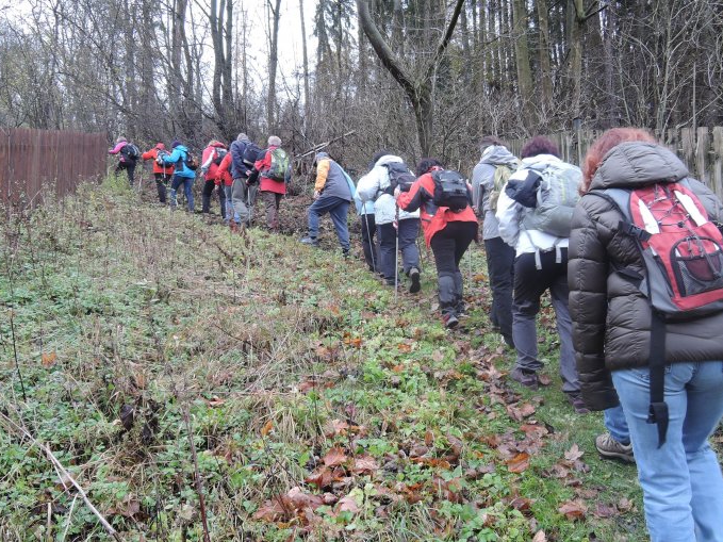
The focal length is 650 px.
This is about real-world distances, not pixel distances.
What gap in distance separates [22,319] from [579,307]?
500cm

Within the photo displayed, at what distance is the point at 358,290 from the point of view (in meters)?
8.36

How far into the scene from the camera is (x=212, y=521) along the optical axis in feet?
11.4

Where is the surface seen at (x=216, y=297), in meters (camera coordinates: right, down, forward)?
(-1.58, 0.29, 7.10)

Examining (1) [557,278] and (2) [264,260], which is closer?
(1) [557,278]

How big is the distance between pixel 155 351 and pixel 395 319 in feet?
8.63

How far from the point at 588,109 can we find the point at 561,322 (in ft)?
45.1

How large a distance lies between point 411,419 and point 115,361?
231cm

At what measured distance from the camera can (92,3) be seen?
25316 mm

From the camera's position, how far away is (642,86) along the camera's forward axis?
50.9ft

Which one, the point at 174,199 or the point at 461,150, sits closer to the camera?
the point at 461,150

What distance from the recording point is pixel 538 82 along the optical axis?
77.5 feet

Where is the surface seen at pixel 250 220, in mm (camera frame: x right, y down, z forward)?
(-2362, -1069, 13868)

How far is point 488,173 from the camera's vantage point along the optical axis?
678 cm

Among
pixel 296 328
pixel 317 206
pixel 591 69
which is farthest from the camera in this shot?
pixel 591 69

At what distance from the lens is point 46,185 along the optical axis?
1114 centimetres

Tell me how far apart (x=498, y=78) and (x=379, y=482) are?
2425 cm

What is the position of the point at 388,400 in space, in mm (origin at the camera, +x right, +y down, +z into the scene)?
(201, 977, 4848)

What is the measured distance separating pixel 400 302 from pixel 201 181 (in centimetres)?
1282

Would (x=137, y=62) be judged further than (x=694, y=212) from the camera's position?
Yes

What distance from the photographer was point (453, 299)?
747 centimetres

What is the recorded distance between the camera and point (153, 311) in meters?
6.48

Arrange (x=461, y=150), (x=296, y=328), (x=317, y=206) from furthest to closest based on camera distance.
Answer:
1. (x=461, y=150)
2. (x=317, y=206)
3. (x=296, y=328)
